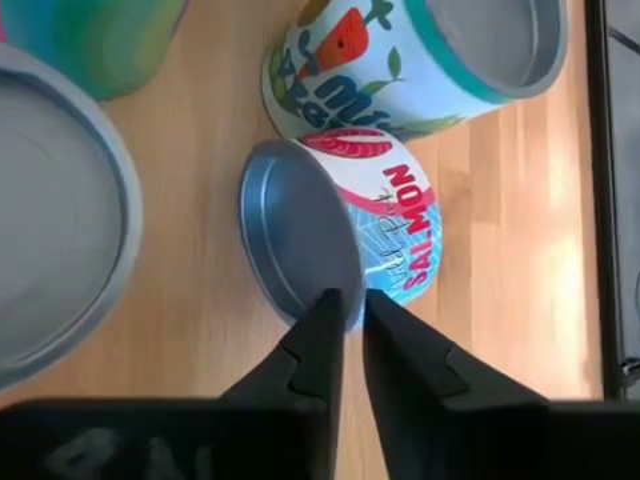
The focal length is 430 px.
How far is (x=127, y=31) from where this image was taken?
0.105 m

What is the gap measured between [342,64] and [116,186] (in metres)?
0.077

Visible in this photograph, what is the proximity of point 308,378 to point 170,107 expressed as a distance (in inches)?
4.76

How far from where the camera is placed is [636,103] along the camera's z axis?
8.820 ft

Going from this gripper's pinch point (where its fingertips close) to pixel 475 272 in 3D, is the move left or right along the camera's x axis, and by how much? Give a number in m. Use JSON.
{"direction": "right", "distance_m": 0.149}

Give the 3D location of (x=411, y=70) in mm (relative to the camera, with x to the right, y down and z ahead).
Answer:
(25, -46, 118)

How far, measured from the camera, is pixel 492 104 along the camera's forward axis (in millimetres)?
123

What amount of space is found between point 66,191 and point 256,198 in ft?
0.212

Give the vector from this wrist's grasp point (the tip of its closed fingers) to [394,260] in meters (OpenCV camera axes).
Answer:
(0.009, -0.013, 0.003)

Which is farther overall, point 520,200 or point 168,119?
point 520,200

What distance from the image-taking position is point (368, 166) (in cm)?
11.7

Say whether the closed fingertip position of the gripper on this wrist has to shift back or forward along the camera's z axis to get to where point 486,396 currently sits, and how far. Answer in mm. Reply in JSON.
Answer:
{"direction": "back", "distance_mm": 50}

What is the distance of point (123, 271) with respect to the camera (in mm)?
89

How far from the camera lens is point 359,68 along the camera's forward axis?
128 mm

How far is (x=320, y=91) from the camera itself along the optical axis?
14.5cm

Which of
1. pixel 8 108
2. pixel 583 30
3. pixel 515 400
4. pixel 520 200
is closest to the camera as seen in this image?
pixel 515 400

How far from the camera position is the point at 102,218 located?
0.289 feet

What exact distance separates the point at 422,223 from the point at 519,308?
41.0 centimetres

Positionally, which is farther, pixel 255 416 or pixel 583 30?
pixel 583 30

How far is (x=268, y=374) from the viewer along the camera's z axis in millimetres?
65

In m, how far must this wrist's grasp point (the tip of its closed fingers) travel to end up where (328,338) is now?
0.032

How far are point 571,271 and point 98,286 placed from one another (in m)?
0.571

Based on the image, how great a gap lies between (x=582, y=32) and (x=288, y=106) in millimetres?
634

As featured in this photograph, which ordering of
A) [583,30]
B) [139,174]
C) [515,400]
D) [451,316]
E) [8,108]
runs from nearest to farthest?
[515,400]
[8,108]
[139,174]
[451,316]
[583,30]

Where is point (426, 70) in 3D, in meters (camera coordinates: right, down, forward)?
(0.028, -0.045, 0.115)

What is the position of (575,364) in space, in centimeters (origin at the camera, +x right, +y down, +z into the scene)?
(30.7, 15.0, 51.8)

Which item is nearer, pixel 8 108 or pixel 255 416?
pixel 255 416
